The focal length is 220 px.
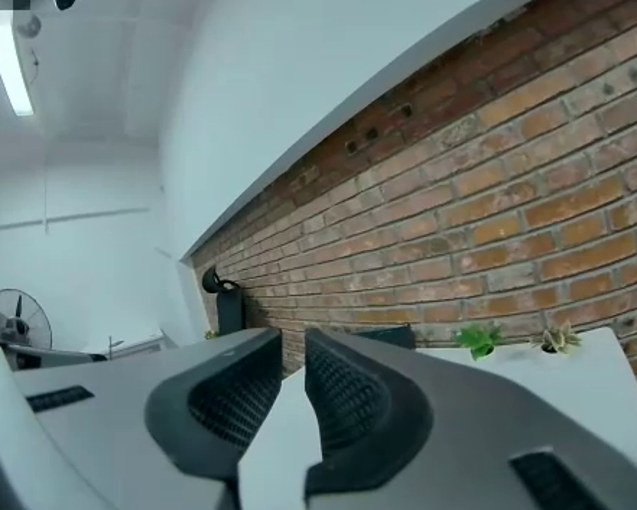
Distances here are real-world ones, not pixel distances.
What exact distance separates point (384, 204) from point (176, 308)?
2712mm

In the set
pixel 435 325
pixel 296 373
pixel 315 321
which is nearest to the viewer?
pixel 435 325

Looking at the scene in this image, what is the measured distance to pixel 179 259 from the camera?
2272 mm

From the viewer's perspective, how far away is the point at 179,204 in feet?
5.962

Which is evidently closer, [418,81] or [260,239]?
[418,81]

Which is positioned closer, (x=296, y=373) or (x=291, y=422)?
(x=291, y=422)

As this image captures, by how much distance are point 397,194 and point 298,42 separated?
22.10 inches

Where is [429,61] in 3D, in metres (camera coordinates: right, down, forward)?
(0.301, -0.478, 0.400)

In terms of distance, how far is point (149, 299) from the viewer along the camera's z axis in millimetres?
2171

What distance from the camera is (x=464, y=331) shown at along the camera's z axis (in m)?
0.455

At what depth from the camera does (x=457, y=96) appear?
1.300ft

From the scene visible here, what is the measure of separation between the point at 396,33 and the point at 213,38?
1.257m

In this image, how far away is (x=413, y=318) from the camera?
0.626 meters

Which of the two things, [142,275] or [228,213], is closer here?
[228,213]

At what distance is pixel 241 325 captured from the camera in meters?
1.166

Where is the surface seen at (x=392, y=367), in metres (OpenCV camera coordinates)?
(0.028, 0.042, 0.078)

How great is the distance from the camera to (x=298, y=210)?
2.894 ft

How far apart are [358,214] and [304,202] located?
0.259 meters

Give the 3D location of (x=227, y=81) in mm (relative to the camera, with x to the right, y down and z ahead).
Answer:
(-435, -838, 801)

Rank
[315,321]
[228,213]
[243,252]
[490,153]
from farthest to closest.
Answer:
[243,252] → [228,213] → [315,321] → [490,153]

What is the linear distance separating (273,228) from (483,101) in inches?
36.41

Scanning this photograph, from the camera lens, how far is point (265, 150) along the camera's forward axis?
0.714 metres

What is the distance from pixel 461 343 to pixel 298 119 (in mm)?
724
